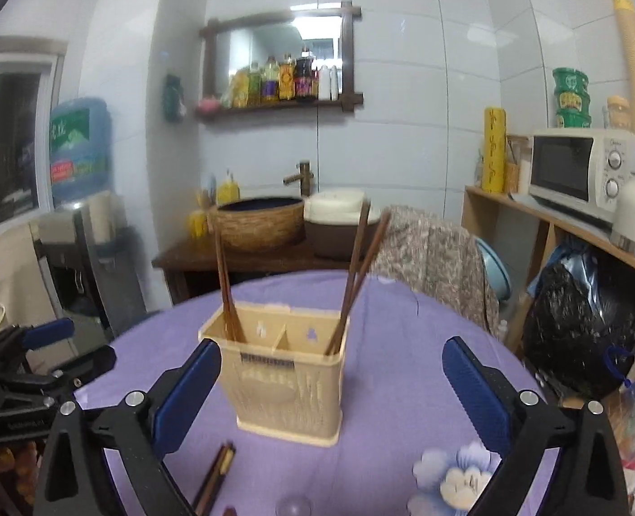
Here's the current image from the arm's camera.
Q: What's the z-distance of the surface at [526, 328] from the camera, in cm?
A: 59 cm
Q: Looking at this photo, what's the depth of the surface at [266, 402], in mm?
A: 266 mm
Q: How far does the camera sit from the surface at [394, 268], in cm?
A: 82 cm
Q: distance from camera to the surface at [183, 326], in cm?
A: 51 cm
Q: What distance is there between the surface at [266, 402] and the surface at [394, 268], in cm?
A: 64 cm
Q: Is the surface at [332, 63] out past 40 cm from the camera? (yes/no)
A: yes
